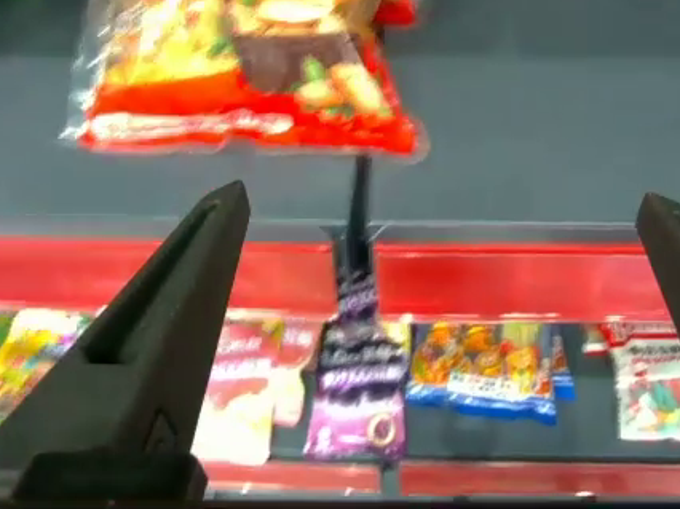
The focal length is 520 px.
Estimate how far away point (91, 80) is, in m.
0.297
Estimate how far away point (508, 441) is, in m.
0.557
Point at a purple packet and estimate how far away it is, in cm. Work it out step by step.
Location: (356, 418)
Opposite edges: (318, 366), (406, 369)
Span in the image = sqrt((406 - 318)^2 + (369 - 366)^2) = 88 px
Real span: about 10.8 cm
Distance = focal length * real span / span in the image = 520 * 10.8 / 88 = 63.8 cm
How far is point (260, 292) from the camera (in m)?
0.244
